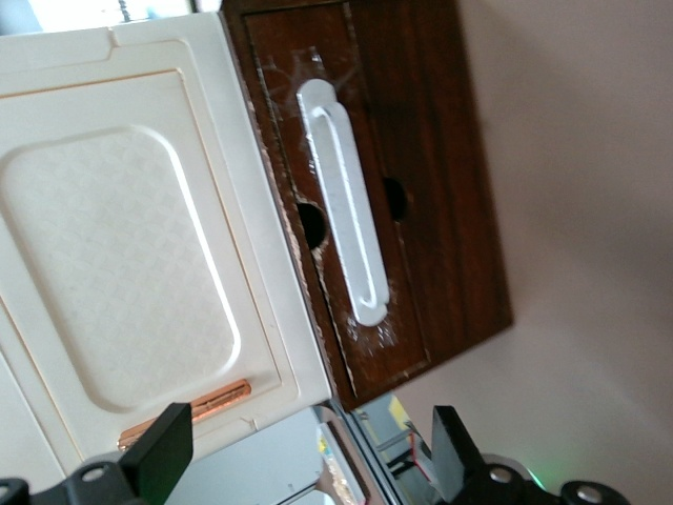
Width across the long white bar handle at (342, 236), please. (in cm) Digits only.
4

depth from camera for the long white bar handle at (342, 236)
(in cm) Digits only.
34

Guess the length of the long white bar handle at (342, 236). (in cm) Digits only.
21

